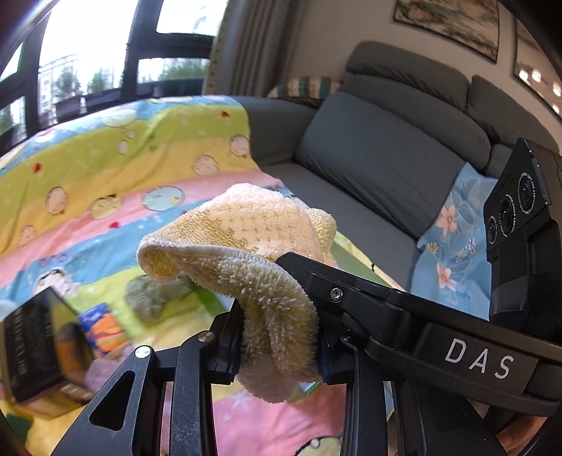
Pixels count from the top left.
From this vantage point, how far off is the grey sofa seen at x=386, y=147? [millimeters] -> It's 594 mm away.
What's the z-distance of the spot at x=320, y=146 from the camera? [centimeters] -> It's roughly 70.5 cm from the lens.
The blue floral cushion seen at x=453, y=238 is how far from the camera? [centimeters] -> That's 50.2 cm.
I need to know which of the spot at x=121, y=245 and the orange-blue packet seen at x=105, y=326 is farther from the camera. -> It's the spot at x=121, y=245.
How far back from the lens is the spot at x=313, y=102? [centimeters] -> The spot at x=313, y=102 sits about 83.5 cm away.
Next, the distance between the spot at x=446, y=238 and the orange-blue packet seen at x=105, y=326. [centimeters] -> About 79.6 cm apart.
